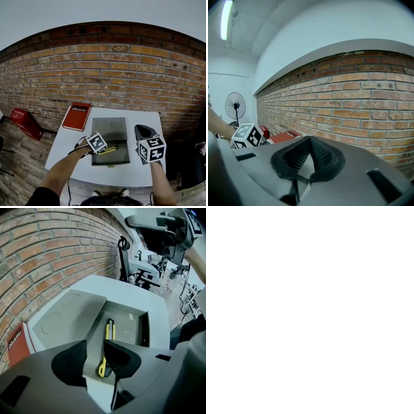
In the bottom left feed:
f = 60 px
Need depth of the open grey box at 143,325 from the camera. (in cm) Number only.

19.8

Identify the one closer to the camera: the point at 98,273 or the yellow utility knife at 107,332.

yellow utility knife at 107,332

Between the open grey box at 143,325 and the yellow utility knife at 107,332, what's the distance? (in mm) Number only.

132

